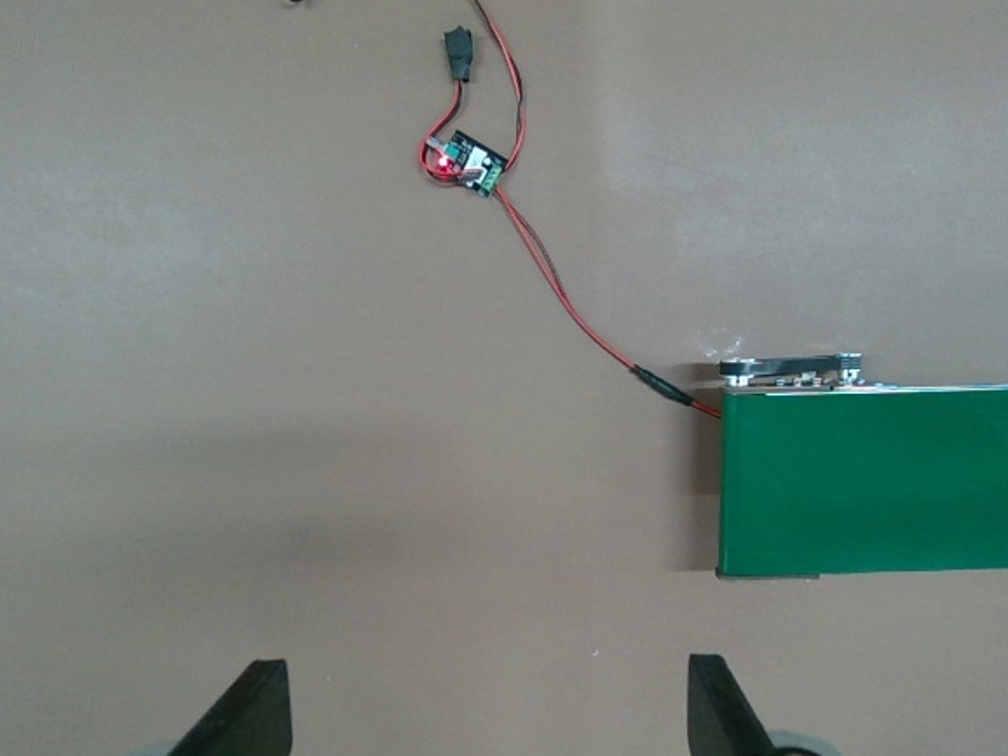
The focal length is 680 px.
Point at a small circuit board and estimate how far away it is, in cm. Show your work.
Location: (473, 157)
Endpoints: (443, 147), (497, 179)
Size in the image = √((497 - 443)² + (179 - 147)²) = 63 px
True size ≈ 5.0 cm
Depth = focal length × true size / size in the image = 680 × 5.0 / 63 = 54.0 cm
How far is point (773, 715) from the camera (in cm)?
64.4
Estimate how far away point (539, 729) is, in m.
0.644
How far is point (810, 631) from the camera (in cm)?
63.0
